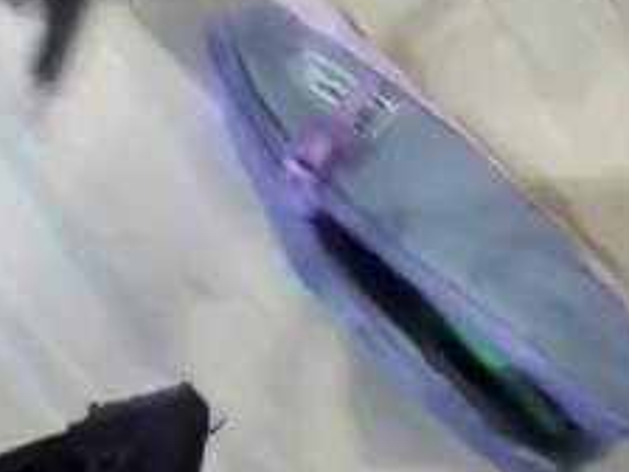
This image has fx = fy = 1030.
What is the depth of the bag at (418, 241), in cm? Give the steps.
Actual span: about 20.8 cm
Edge pixels: (203, 26), (616, 439)
Span in the image = sqrt((616 - 203)^2 + (439 - 26)^2) = 584 px
Depth = focal length * actual span / span in the image = 1030 * 20.8 / 584 = 36.7 cm
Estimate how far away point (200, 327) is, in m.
0.450
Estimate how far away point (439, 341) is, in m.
0.352
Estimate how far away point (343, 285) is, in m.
0.343
